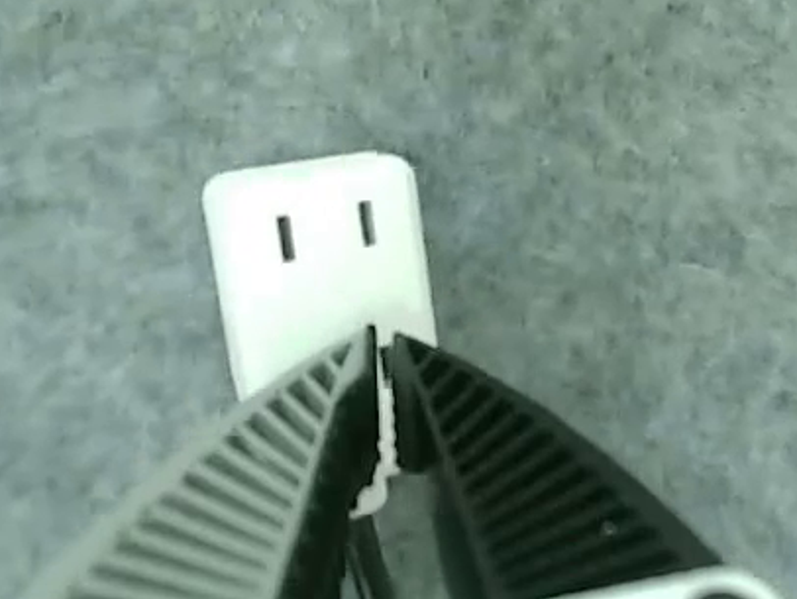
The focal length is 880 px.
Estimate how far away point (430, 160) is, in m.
0.162
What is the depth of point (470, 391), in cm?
11.3
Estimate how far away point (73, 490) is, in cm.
13.5
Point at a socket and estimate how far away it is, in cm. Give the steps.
Position in the image: (320, 250)
Endpoints: (216, 287), (425, 253)
Span in the image = √((425 - 216)² + (287 - 253)²) = 212 px
Physical span ≈ 3.3 cm
Depth = focal length · physical span / span in the image = 880 · 3.3 / 212 = 13.7 cm
